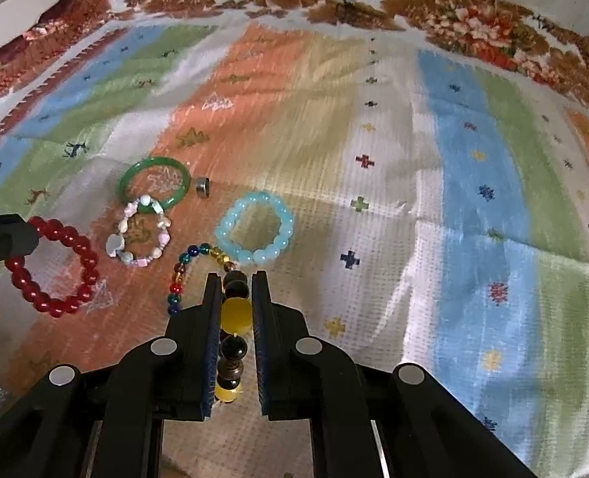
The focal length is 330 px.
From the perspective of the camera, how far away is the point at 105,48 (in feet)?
1.648

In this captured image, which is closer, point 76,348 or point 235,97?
point 76,348

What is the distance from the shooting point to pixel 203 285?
24.8cm

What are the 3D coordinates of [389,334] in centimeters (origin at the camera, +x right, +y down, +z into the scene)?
(7.1, 7.1, 23.0)

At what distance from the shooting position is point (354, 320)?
23.6 cm

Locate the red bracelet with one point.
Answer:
(55, 268)

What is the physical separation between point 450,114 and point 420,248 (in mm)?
234

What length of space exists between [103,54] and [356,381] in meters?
0.682

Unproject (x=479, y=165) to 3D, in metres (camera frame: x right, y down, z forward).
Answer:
(0.218, -0.078, 0.333)

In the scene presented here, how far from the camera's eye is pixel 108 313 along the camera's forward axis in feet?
0.743

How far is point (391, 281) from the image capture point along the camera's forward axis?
0.253 meters

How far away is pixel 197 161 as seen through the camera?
12.76 inches

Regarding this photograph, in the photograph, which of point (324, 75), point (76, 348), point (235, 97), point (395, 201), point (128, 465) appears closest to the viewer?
point (128, 465)

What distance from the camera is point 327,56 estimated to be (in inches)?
18.10

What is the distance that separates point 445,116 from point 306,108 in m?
0.189

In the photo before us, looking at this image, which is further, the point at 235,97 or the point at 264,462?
the point at 235,97

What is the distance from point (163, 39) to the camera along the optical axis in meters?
0.504

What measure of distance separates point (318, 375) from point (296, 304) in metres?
0.171
